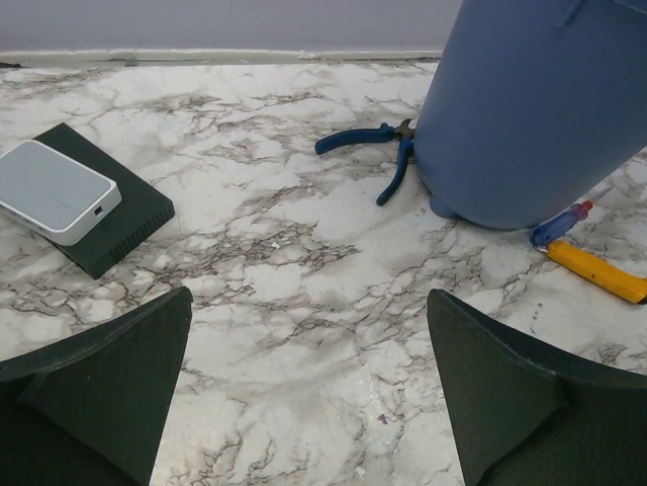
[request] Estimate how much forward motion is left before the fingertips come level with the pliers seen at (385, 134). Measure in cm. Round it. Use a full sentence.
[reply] Counting only the direction the gripper points, the pliers seen at (385, 134) is ahead of the jaw tips by 36 centimeters.
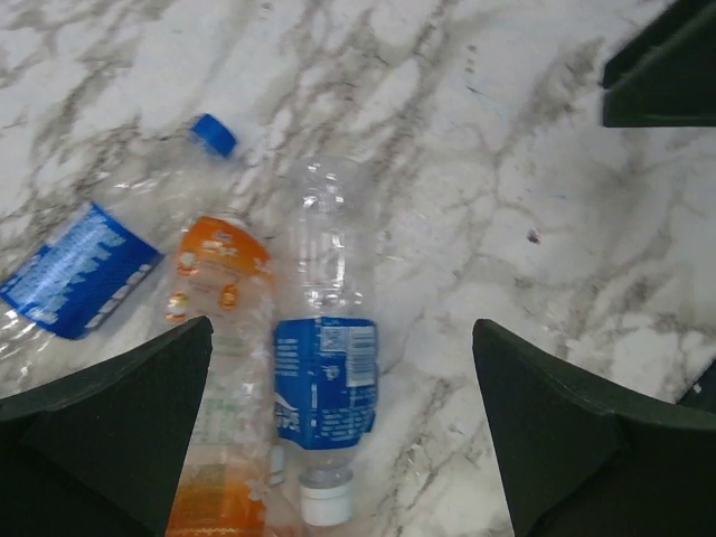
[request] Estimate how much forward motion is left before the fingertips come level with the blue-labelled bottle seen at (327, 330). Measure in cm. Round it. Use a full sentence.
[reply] Counting only the direction the gripper points, the blue-labelled bottle seen at (327, 330) is ahead of the jaw tips by 5 centimeters.
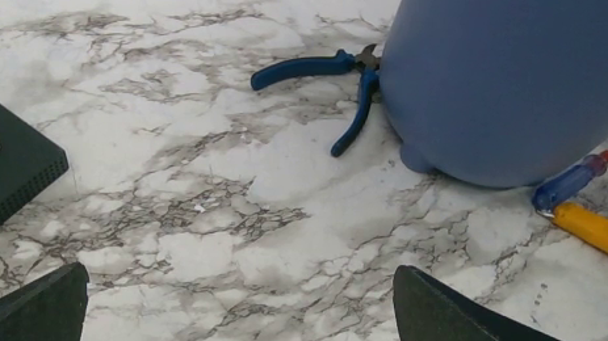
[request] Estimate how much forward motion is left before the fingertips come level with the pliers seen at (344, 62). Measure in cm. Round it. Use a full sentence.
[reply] Counting only the direction the gripper points, the pliers seen at (344, 62) is ahead of the jaw tips by 36 centimeters.
